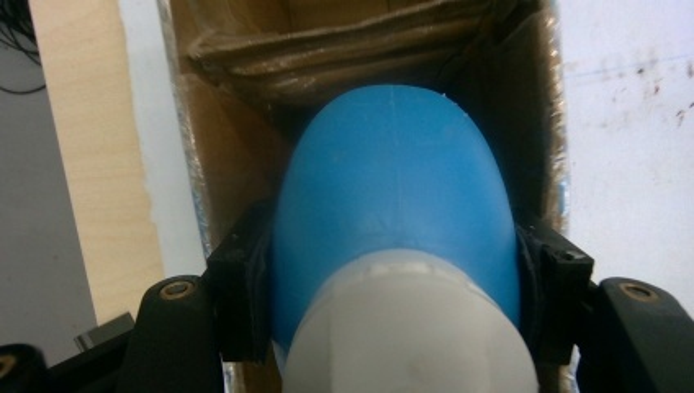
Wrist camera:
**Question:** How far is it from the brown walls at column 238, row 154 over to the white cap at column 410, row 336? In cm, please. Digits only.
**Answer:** 10.0

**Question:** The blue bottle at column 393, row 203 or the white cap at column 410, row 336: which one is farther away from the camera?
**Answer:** blue bottle

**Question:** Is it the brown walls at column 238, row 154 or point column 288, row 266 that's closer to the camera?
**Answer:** point column 288, row 266

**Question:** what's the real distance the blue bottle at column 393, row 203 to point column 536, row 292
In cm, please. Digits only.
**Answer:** 3.8

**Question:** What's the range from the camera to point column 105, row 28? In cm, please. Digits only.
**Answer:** 29.3

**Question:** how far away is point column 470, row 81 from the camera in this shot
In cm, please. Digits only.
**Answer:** 14.7

